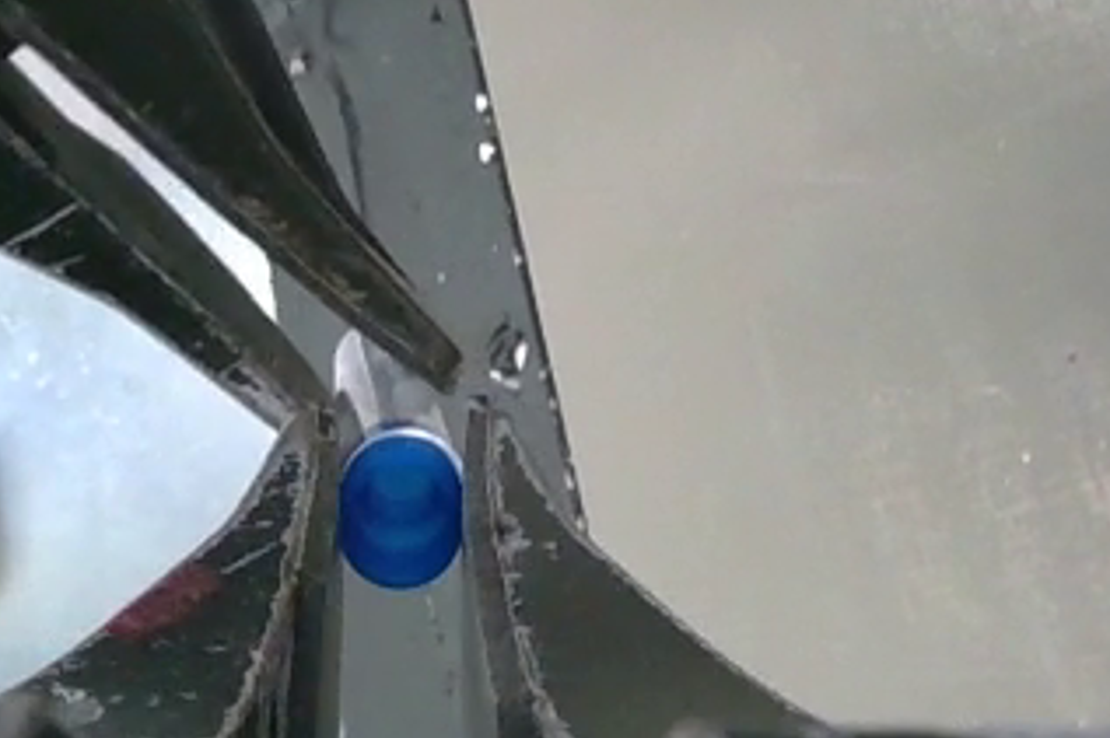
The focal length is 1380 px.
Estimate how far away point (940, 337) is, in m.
0.331
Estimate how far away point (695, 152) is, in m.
0.389
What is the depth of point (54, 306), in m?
0.624
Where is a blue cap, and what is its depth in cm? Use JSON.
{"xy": [397, 484], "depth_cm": 13.0}
